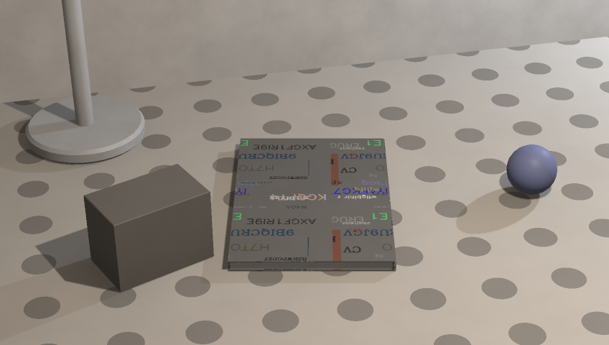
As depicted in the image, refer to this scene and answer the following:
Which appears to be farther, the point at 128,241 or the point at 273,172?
the point at 273,172

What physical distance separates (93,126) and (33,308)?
254mm

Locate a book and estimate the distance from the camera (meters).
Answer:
[312,206], 1.016 meters

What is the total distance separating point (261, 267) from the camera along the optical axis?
95.5cm

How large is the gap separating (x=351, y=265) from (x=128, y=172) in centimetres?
24.4

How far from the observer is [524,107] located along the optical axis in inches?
46.51

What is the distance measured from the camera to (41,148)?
1.098 m

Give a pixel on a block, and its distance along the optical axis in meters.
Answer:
(149, 226), 0.921 meters

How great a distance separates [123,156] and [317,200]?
19.8 centimetres

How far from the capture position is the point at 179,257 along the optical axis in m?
0.952

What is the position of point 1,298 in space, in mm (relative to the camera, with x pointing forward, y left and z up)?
(928, 231, -96)

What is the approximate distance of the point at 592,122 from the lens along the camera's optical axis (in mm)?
1155

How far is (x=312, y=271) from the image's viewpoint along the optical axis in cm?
95.5

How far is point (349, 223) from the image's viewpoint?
99.4cm

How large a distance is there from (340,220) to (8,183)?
0.300 m

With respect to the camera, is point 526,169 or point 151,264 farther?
point 526,169

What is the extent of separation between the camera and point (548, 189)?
105.5cm

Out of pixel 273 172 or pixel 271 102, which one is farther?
pixel 271 102

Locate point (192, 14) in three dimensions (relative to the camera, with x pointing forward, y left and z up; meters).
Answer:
(1.521, 0.140, 0.197)
